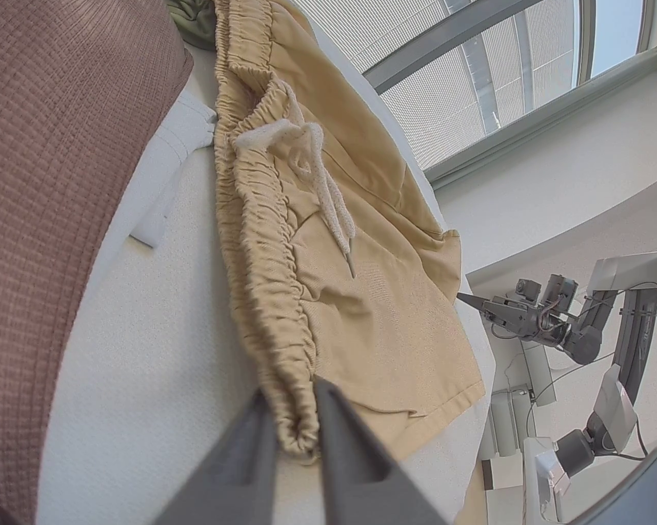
Pixel (362, 9) appears at a camera distance of 94 cm.
Seen from the camera, pixel (155, 65) lies at a depth of 8 cm.
Measured from the camera, pixel (204, 159) is 11 cm away.
Pixel (199, 283) and pixel (155, 65) sit about 9 cm from each other.
Measured from the camera, the farther of pixel (156, 338) and pixel (505, 77) is pixel (505, 77).
Measured from the camera, pixel (199, 283) is 9 cm away.
